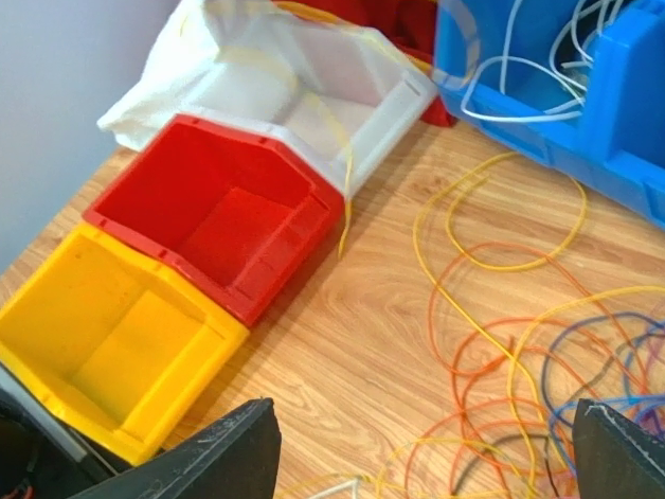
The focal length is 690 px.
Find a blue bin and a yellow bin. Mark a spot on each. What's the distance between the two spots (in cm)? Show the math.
Blue bin: pixel (615, 147), depth ≈ 39.9 cm
Yellow bin: pixel (111, 338), depth ≈ 57.8 cm
Gap in the image plane ≈ 39.4 cm
Depth gap = 57.8 - 39.9 = 17.9 cm
Distance = sqrt(gap in the image plane^2 + depth gap^2) = sqrt(39.4^2 + 17.9^2) = 43.3 cm
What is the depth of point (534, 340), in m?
0.425
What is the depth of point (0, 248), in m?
0.754
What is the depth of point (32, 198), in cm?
75.7
